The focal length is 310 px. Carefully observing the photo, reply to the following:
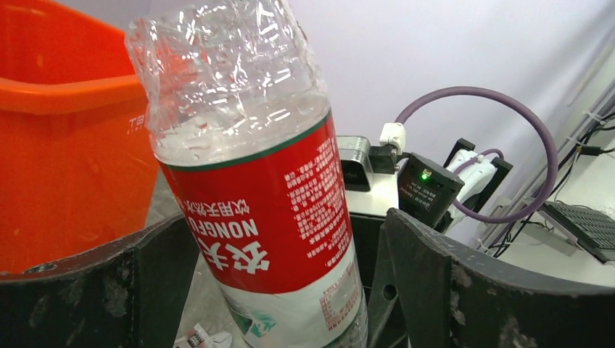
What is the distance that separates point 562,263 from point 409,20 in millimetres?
702

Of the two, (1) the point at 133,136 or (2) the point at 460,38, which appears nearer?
(1) the point at 133,136

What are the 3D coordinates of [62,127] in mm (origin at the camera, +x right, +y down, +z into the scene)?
(-220, -43, 279)

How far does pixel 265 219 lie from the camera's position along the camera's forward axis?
9.4cm

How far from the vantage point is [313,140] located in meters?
0.094

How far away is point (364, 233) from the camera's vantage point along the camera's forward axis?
22.1 centimetres

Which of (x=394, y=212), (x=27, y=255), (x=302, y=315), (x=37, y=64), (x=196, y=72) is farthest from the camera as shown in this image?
(x=37, y=64)

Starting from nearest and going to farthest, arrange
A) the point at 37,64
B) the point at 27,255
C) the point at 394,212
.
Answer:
the point at 394,212, the point at 27,255, the point at 37,64

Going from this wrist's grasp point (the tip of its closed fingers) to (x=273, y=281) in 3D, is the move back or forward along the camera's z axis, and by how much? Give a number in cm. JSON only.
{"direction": "back", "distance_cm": 4.4}

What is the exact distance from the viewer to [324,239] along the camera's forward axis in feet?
0.350

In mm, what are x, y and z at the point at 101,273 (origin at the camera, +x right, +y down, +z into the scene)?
(-50, 24, 75)

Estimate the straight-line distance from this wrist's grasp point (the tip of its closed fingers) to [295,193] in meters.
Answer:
0.057

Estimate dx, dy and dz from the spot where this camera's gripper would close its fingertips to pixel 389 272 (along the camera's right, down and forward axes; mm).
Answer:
(58, 43, 47)

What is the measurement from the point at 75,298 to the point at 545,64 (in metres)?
0.820

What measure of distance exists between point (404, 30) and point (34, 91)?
2.107 ft

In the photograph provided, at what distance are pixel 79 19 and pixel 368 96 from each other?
0.556m

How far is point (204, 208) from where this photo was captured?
0.094 m

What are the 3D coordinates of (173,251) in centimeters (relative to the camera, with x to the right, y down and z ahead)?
(-4.9, 2.8, 11.4)

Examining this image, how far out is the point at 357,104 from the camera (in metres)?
0.737

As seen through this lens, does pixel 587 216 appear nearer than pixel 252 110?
No

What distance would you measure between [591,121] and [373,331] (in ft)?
2.312

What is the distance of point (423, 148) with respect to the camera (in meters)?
0.745

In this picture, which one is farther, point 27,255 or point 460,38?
point 460,38

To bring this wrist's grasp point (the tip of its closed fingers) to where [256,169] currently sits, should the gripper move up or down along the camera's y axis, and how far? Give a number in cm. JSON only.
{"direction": "up", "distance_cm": 1.9}

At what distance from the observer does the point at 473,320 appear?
0.071 metres

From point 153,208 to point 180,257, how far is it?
2.232ft

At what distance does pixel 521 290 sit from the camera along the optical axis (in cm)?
5.6
